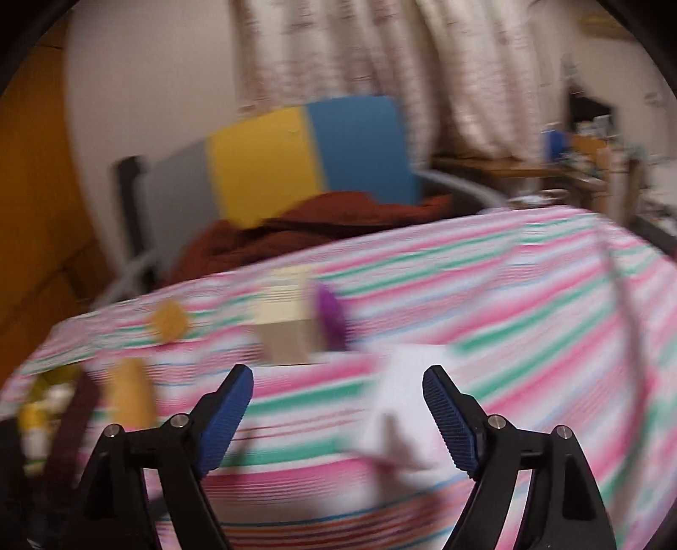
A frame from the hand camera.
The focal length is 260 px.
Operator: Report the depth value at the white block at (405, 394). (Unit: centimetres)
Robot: Estimated at 16.1 cm.
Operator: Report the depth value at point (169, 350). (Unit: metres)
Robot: It's 0.271 m away.
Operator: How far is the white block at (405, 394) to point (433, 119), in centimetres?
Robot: The distance is about 126.0 cm.
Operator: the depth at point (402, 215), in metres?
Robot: I'd estimate 0.519 m.
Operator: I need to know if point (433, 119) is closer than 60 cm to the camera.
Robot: no
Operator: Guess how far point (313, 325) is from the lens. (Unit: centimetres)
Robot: Point (313, 325) sits about 21.2 cm away.
